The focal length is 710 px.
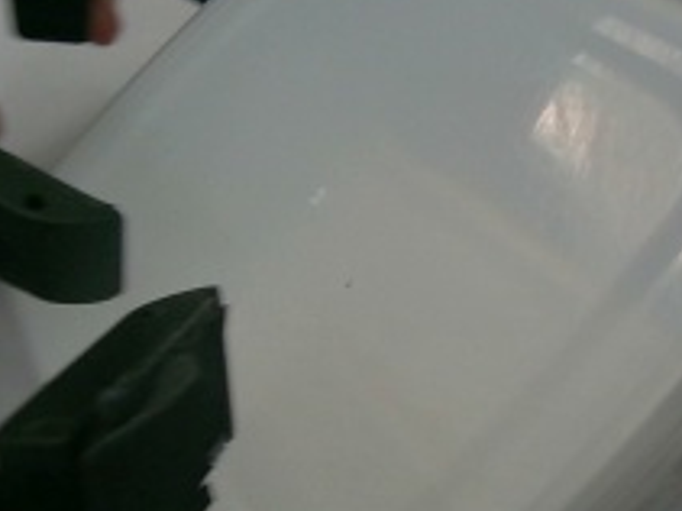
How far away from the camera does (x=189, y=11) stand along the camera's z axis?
0.982 feet

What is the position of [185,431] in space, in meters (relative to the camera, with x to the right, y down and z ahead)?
(-0.017, 0.019, 0.079)

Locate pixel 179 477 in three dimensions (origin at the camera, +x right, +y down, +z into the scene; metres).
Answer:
(-0.017, 0.024, 0.078)

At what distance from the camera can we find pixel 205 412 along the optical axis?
84mm

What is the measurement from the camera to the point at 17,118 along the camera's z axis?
30.6 centimetres

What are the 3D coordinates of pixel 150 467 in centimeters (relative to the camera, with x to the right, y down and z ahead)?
(-1.8, 2.1, 7.2)

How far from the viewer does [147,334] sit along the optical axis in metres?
0.08

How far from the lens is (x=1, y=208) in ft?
0.41

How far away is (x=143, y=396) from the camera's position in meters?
0.07

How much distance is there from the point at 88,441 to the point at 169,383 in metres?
0.01

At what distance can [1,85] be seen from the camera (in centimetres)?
32.4

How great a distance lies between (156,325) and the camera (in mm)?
83

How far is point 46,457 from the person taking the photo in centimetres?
6.2
